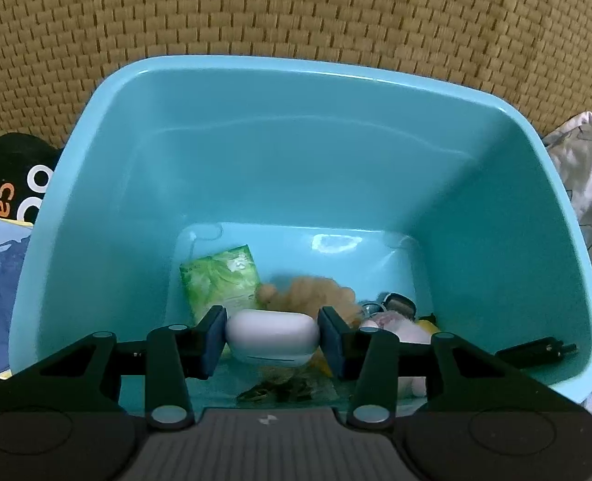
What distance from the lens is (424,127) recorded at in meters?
0.196

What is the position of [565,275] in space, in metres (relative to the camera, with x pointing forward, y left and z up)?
(0.142, -0.144, -0.020)

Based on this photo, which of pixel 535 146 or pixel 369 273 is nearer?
pixel 535 146

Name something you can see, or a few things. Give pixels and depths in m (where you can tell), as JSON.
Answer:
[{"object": "pale plush toy", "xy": [403, 331]}, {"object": "green packet", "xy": [222, 281], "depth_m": 0.232}, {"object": "turquoise plastic bin", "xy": [321, 141], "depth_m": 0.208}, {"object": "black cable", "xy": [534, 347]}, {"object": "white earbud case", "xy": [272, 336], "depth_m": 0.125}]

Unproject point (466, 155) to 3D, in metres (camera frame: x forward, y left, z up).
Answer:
(0.214, -0.119, 0.057)

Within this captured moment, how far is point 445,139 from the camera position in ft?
0.667

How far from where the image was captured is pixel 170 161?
8.18 inches

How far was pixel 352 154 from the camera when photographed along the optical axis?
21.8 centimetres

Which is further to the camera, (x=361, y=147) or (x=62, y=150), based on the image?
(x=62, y=150)

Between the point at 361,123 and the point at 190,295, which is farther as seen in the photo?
the point at 190,295

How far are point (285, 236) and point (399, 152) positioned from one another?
122 mm

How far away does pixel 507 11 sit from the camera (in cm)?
20.6

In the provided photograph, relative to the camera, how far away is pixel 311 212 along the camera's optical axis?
0.277 m

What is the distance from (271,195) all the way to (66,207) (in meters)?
0.160

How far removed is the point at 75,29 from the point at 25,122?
0.422ft

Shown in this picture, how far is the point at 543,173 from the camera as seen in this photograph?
0.536ft

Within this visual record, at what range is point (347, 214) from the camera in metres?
0.280

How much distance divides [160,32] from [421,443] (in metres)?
0.289
